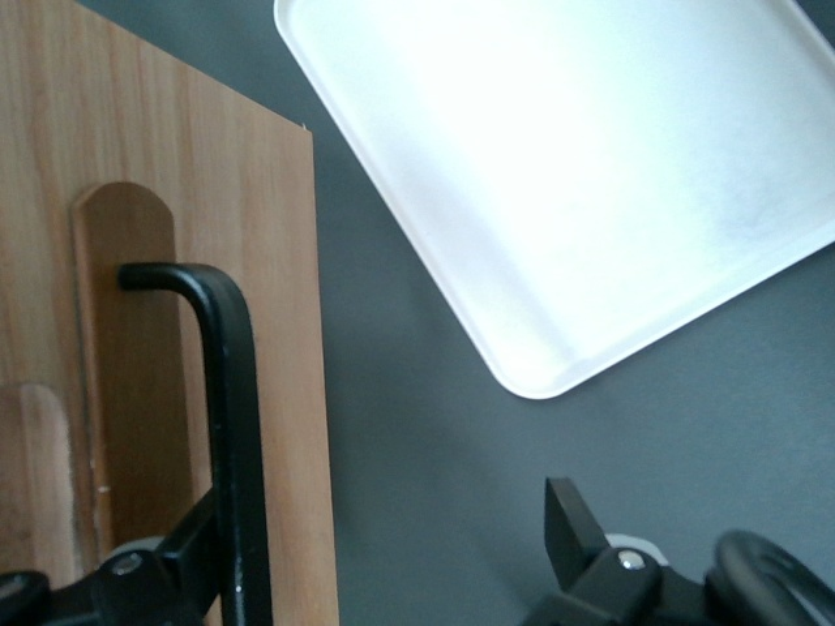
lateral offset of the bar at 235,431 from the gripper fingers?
Maybe 0.03m to the left.

